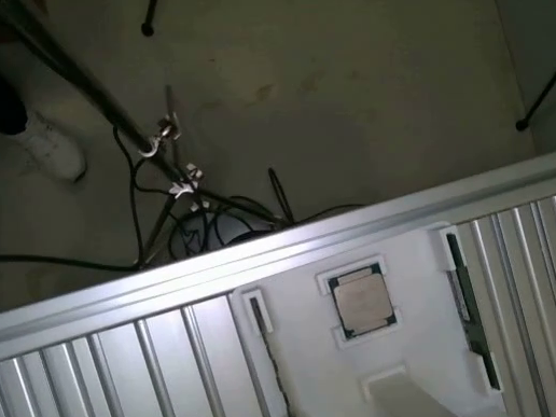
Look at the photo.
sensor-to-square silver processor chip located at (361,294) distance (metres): 0.344
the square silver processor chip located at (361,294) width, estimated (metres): 0.043
